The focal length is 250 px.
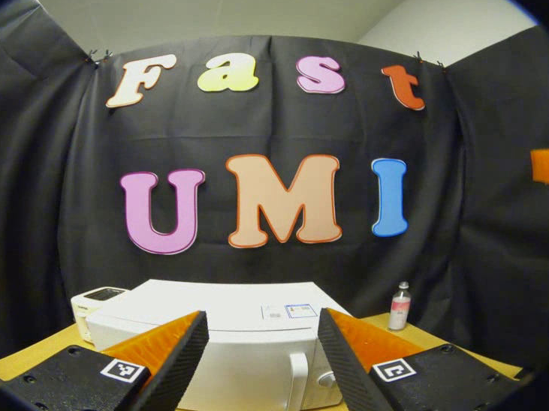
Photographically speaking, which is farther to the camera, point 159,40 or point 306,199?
point 159,40

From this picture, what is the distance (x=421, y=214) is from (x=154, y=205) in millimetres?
895

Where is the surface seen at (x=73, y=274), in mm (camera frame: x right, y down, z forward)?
(-718, 284, 606)

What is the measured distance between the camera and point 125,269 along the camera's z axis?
2.179 feet

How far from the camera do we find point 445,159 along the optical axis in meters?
0.742

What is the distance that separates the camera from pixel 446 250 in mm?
722

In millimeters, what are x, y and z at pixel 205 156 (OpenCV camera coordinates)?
(-216, -176, 717)

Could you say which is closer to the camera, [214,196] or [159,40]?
[214,196]

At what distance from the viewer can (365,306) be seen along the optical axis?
2.275ft

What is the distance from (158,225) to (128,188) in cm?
17.9

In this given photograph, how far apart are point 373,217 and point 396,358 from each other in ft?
2.292

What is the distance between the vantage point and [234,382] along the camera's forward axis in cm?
24.4

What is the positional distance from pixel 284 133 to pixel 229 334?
2.182 ft

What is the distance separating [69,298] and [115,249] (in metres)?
0.329

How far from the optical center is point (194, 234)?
26.99 inches

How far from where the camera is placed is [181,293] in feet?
1.381

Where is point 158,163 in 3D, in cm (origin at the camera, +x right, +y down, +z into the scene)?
(-37.7, -15.6, 70.6)

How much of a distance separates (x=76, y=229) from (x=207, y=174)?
1.776 ft

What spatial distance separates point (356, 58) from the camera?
815mm

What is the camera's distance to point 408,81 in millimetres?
815
